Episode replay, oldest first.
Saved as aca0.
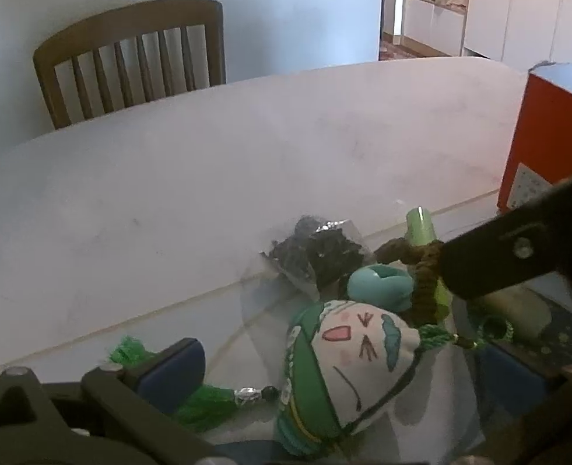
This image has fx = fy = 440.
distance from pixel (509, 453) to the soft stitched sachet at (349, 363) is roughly 10 centimetres
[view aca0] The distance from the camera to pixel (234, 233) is 29 centimetres.
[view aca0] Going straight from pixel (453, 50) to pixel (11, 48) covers 250 centimetres.
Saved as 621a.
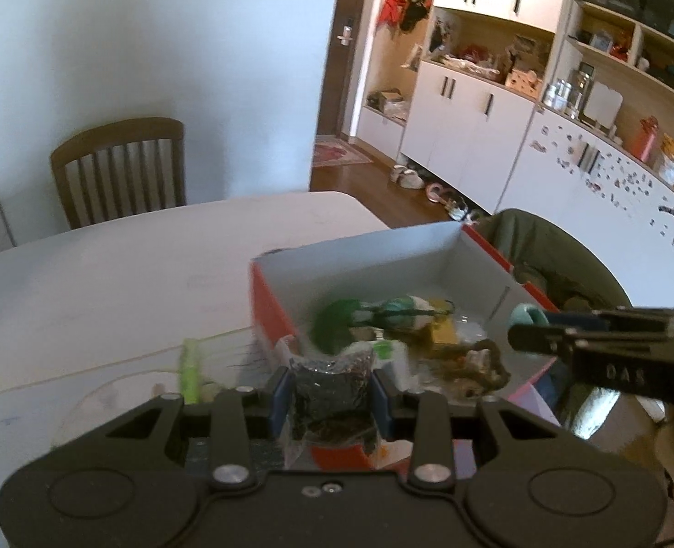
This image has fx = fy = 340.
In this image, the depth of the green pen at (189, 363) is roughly 31 centimetres.
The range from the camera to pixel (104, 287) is 39 centimetres.
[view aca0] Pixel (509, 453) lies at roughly 6 centimetres from the camera.
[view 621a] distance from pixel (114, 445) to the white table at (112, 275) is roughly 44 centimetres
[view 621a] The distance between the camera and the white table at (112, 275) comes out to 40 centimetres.
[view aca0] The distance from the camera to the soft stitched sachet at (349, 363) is 16 centimetres.
